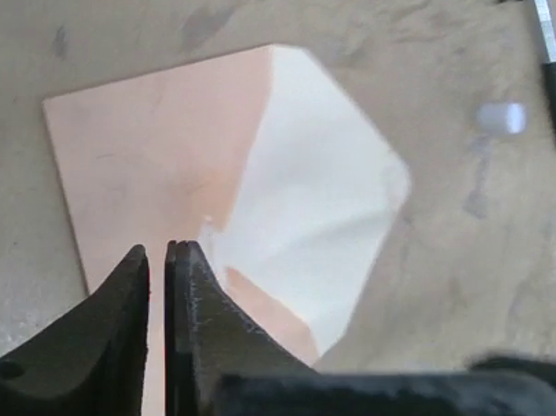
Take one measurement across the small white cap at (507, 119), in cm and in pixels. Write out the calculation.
Real size: about 3.0 cm
Edge pixels: (477, 119), (526, 119)
Apparent size = 526 - 477 = 49 px
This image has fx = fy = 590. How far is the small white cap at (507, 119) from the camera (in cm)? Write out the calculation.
Depth = focal length * real size / apparent size = 590 * 3.0 / 49 = 36.1 cm
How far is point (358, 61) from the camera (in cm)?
31.0
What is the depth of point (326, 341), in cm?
30.4
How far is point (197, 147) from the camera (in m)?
0.246
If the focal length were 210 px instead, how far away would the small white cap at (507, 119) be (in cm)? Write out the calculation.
Depth = focal length * real size / apparent size = 210 * 3.0 / 49 = 12.9 cm
